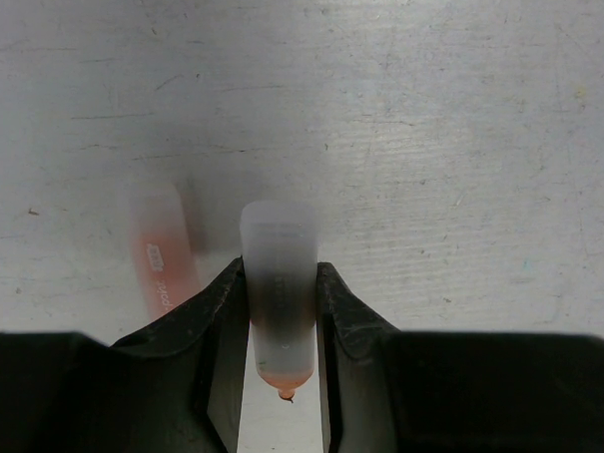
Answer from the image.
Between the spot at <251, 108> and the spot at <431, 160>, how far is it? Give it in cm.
7.3
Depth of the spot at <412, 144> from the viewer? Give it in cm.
15.2
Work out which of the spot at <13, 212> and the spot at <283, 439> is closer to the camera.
spot at <13, 212>
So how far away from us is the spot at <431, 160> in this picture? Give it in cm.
15.6
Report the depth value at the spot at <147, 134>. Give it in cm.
14.3
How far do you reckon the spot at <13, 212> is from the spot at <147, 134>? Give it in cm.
6.6
